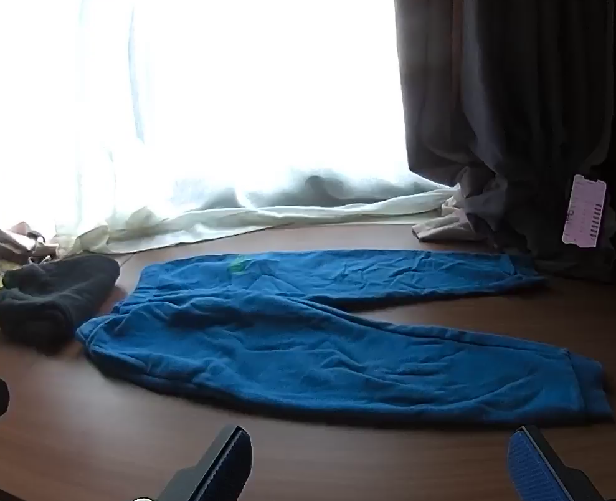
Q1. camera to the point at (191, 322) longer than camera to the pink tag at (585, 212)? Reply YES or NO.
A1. NO.

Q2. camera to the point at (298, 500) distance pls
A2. 0.240m.

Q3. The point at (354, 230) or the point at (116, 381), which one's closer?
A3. The point at (116, 381).

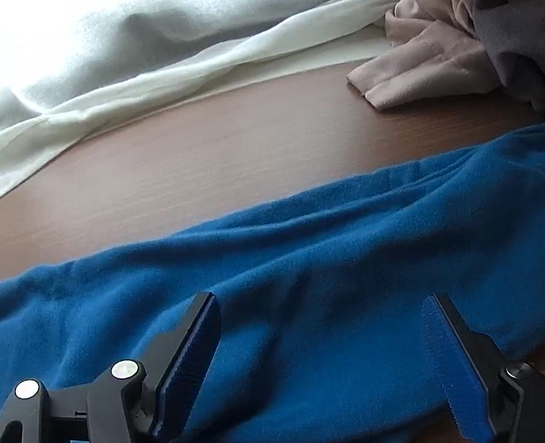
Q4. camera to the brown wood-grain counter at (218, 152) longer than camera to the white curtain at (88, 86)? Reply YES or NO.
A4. NO.

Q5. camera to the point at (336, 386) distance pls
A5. 0.139m.

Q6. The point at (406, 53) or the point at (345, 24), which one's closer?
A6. The point at (406, 53).

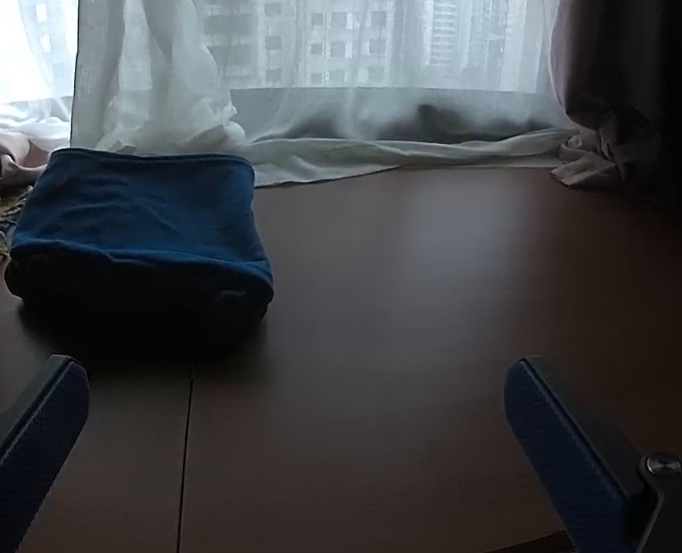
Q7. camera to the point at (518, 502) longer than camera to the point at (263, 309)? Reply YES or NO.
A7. NO.

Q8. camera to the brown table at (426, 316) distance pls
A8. 0.518m.

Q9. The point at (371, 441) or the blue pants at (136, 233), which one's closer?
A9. The point at (371, 441).

